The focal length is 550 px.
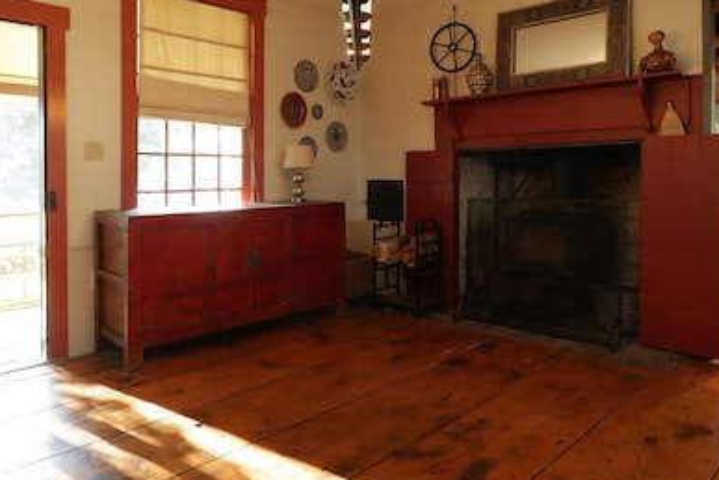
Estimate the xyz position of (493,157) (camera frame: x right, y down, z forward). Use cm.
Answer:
(113, -71, 467)

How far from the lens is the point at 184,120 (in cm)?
399

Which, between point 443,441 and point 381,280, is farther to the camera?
point 381,280

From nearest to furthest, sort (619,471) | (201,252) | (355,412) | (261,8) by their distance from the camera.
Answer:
(619,471) < (355,412) < (201,252) < (261,8)

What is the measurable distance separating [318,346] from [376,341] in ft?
1.31

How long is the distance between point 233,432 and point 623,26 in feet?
11.4

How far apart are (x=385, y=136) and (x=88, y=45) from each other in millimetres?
2552

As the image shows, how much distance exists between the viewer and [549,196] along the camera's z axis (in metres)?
4.50

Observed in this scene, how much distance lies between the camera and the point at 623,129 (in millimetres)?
3692

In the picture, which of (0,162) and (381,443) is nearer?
(381,443)

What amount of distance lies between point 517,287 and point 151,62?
128 inches

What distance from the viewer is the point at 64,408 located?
2790 mm

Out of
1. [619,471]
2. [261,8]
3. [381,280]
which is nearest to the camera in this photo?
[619,471]

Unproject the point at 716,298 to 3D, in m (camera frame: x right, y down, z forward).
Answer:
(2.13, 0.34, 3.40)

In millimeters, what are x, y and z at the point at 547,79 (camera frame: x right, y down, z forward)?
(1375, -1187, 3990)

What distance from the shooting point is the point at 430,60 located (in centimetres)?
470

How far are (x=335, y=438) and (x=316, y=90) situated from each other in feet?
10.4

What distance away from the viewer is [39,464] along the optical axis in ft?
7.42

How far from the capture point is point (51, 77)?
10.8 feet

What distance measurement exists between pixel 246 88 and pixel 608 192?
9.58 ft

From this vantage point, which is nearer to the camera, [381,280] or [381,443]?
[381,443]

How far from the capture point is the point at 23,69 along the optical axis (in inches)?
201

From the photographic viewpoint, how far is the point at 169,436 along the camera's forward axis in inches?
98.6
